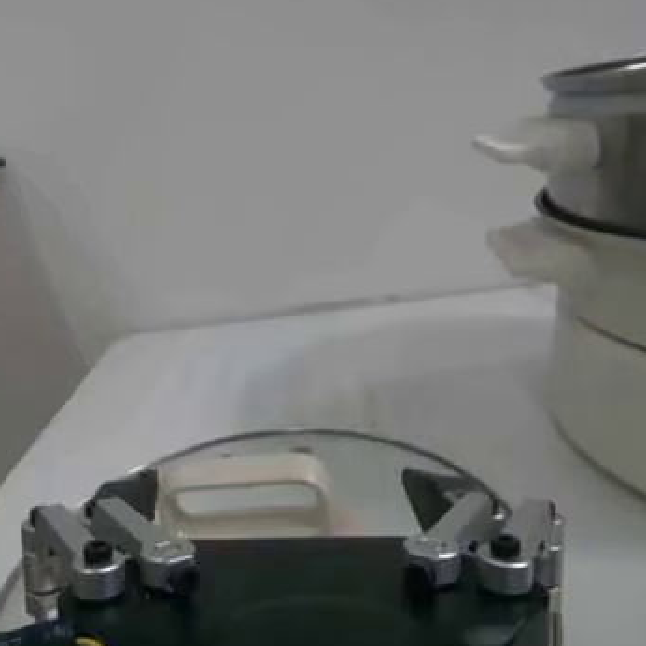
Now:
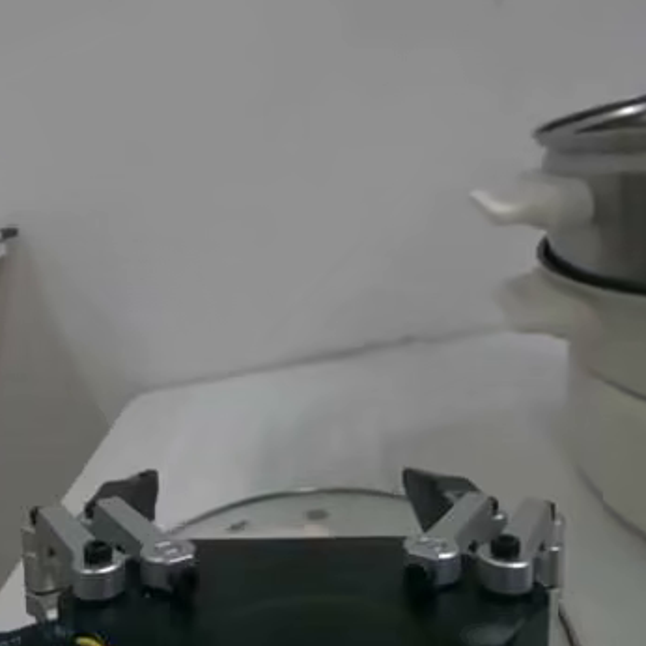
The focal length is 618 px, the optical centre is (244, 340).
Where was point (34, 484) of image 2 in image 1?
[11, 422]
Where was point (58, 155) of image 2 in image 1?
[50, 84]
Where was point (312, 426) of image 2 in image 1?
[296, 372]
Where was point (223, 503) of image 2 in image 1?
[209, 438]
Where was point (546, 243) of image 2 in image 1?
[544, 192]
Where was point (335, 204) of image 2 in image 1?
[331, 153]
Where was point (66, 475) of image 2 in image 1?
[43, 414]
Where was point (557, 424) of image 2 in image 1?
[537, 379]
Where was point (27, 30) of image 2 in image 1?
out of view
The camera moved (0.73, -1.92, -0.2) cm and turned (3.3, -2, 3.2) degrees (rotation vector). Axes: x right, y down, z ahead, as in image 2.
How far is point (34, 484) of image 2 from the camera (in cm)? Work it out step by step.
In image 1: (11, 422)
Lens distortion: small
With the camera's turn undone = (11, 422) rotated by (-3.3, 2, -3.2) degrees = (39, 470)
Parallax in y = 470 − 484 = -14 px
Pixels from centre = 470 − 340 = 130 px
Depth = (focal length × move down − pixels from centre × move ahead) ÷ parallax = (618 × (-1.92) − 130 × (-0.2)) ÷ (-14) = (-1186.56 − (-26)) ÷ (-14) = -1160.56 ÷ (-14) = 82.9 cm
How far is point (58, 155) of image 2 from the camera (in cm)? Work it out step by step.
In image 1: (50, 84)
Lens distortion: small
With the camera's turn undone = (50, 84) rotated by (-3.3, 2, -3.2) degrees = (65, 137)
Parallax in y = 137 − 155 = -18 px
Pixels from centre = 137 − 340 = -203 px
Depth = (focal length × move down − pixels from centre × move ahead) ÷ parallax = (618 × (-1.92) − (-203) × (-0.2)) ÷ (-18) = (-1186.56 − 40.6) ÷ (-18) = -1227.16 ÷ (-18) = 68.2 cm
